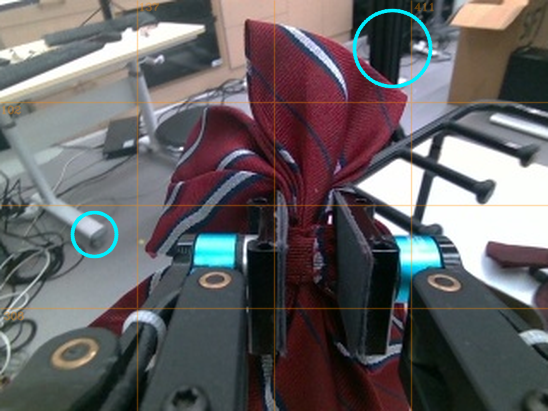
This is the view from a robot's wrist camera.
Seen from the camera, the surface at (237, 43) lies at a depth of 2.7 m.
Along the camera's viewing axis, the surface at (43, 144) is 1.5 m out.
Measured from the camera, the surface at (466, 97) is 2.0 m away.
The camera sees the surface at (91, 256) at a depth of 1.4 m.
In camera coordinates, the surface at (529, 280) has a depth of 0.4 m.
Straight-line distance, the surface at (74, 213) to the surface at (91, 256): 0.2 m.
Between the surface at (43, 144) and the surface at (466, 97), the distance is 2.1 m.
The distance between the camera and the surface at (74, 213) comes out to 1.5 m.
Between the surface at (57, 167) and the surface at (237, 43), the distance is 1.5 m.
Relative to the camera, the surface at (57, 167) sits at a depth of 2.0 m.
